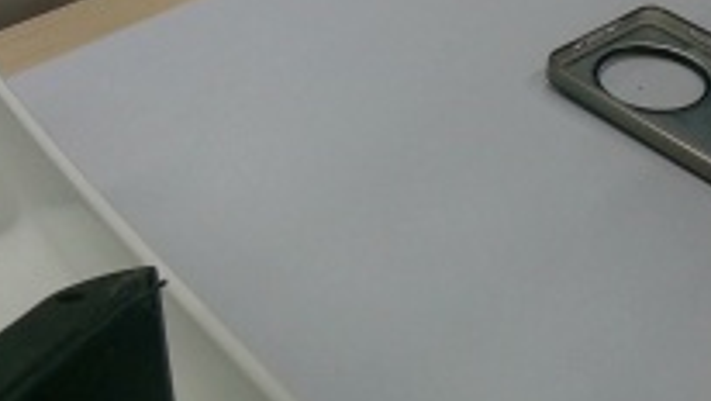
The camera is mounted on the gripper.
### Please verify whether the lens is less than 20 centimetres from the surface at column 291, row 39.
No

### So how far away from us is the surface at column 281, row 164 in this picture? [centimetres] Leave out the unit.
32.2

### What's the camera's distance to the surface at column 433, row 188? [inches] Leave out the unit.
11.8

